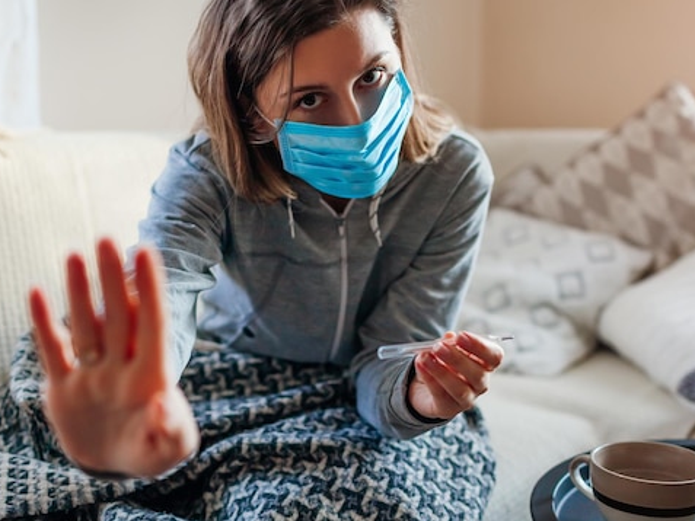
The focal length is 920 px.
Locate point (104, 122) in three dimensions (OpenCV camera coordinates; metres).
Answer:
(-0.44, -0.25, 1.69)

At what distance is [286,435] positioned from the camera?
3.17ft

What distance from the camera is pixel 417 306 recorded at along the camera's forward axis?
1088 millimetres

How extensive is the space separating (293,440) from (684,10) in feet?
5.48

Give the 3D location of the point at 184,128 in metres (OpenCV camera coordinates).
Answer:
(-0.32, -0.26, 1.80)

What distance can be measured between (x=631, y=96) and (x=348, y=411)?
1521mm

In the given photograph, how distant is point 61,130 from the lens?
5.32 ft

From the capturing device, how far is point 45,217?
49.4 inches

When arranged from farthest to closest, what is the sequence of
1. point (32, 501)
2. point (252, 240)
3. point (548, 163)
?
point (548, 163), point (252, 240), point (32, 501)

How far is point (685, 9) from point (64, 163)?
1538 millimetres

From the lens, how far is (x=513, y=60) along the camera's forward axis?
2504 mm

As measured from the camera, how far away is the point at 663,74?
7.27 ft

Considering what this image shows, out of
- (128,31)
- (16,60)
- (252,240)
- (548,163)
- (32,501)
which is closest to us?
(32,501)

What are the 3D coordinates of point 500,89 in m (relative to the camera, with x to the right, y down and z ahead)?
(0.43, -0.48, 2.55)

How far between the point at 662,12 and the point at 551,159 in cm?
53

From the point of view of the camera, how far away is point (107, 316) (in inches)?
23.6

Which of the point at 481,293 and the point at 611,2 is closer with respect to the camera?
the point at 481,293

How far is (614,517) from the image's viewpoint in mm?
799

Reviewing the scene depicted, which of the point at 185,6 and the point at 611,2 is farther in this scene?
the point at 611,2

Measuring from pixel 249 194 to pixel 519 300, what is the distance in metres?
0.83

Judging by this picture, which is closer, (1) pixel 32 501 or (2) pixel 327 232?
(1) pixel 32 501

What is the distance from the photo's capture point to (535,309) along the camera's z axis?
5.56 ft

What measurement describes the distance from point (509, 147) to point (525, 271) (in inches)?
16.7
